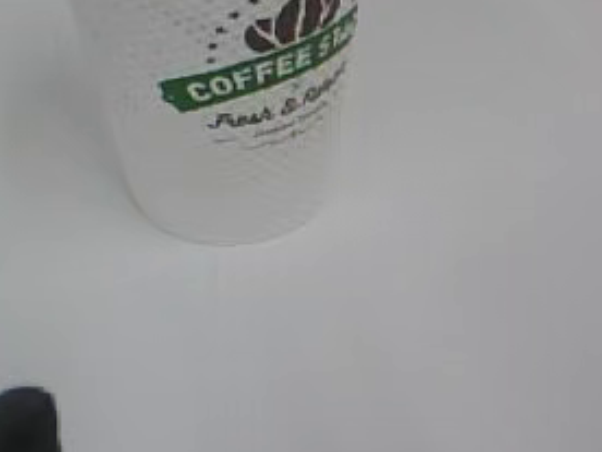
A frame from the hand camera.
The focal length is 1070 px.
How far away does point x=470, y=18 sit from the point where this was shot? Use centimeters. Depth: 36.5 centimeters.
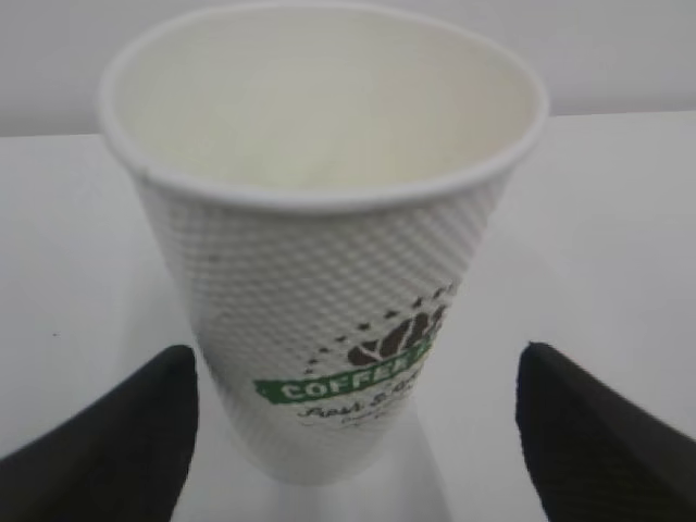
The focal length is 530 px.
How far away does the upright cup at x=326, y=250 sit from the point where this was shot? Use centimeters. Depth: 8.2 centimeters.
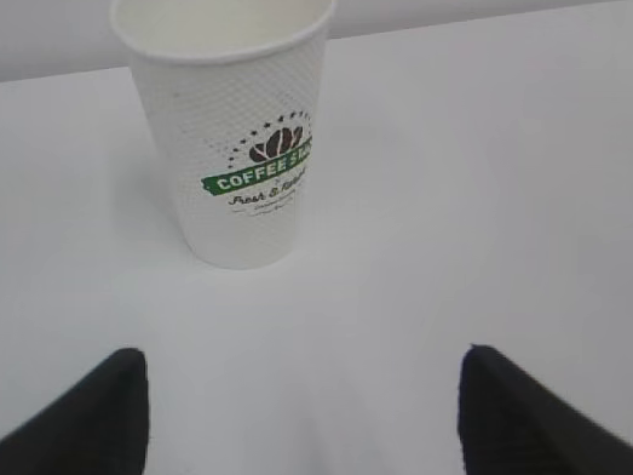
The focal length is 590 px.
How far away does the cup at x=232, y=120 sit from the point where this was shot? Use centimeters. Depth: 21.8 centimeters.
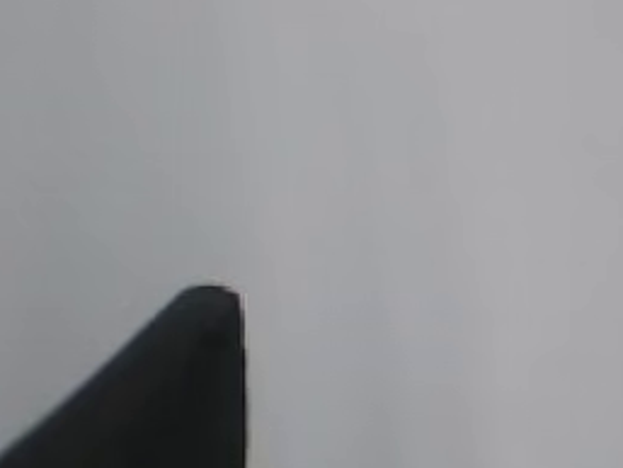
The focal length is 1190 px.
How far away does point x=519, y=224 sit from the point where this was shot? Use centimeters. Depth: 37.3 centimeters.
